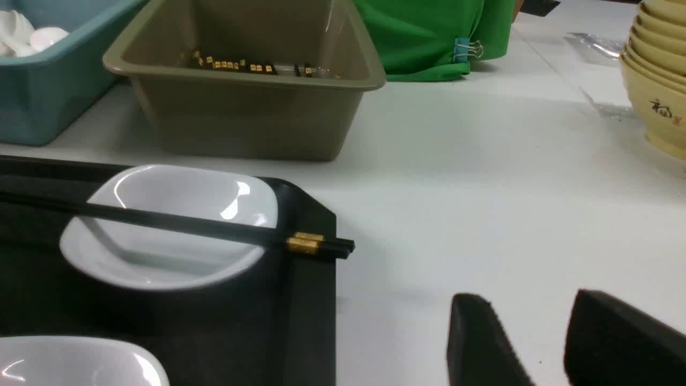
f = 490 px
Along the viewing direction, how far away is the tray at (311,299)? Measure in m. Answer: 0.303
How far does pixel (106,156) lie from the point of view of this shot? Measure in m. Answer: 0.446
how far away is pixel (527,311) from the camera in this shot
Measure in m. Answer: 0.328
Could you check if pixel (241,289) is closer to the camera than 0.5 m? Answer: Yep.
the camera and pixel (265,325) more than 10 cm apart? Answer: Yep.
